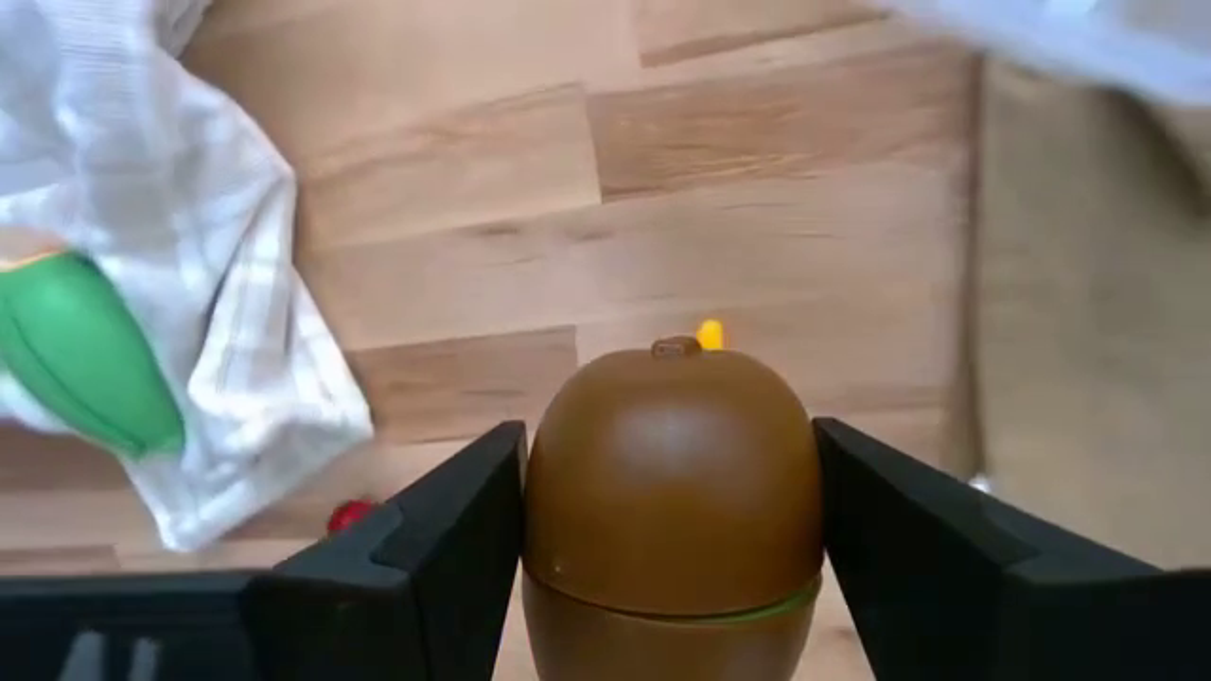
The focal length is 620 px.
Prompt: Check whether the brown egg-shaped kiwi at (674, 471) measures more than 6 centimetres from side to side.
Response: no

